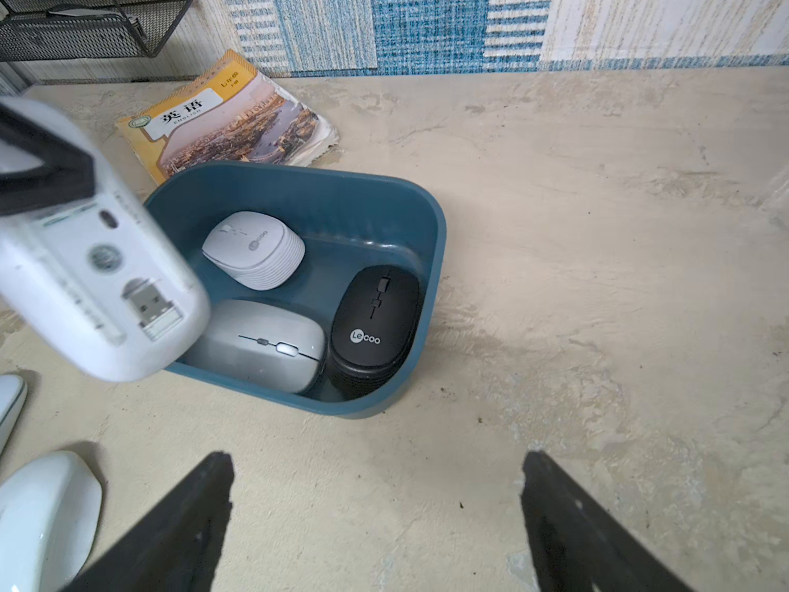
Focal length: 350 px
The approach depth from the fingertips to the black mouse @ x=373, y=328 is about fourteen centimetres.
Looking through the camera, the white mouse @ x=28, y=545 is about twenty centimetres away.
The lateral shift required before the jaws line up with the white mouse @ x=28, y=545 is twenty centimetres to the left.
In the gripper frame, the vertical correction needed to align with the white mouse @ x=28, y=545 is thirteen centimetres down.
